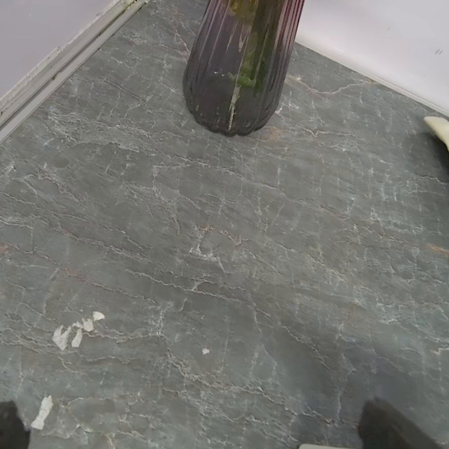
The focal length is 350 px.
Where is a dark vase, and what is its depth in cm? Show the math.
Position in the image: (243, 47)
Edges: (206, 10), (295, 33)
Size in the image = √((295 - 206)² + (33 - 10)²) = 92 px
Actual size ≈ 7.7 cm
Distance from the camera = focal length · actual size / size in the image = 350 · 7.7 / 92 = 29.3 cm
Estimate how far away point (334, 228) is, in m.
0.334
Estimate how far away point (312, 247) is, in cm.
32.2
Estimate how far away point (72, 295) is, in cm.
27.2
